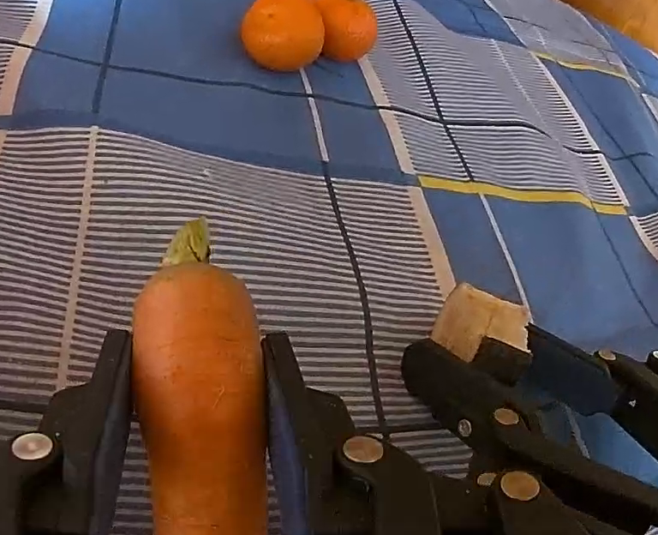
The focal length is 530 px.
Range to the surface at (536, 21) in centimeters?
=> about 41.8 centimeters
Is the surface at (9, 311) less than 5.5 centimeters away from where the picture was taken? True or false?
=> false
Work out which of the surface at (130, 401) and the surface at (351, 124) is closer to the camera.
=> the surface at (130, 401)
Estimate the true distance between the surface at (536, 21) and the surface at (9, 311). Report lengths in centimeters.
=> about 46.7 centimeters
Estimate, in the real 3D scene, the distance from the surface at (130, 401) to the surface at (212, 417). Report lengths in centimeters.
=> about 1.8 centimeters
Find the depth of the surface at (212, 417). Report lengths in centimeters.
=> about 9.7 centimeters
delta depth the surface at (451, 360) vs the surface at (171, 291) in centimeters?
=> about 5.0 centimeters
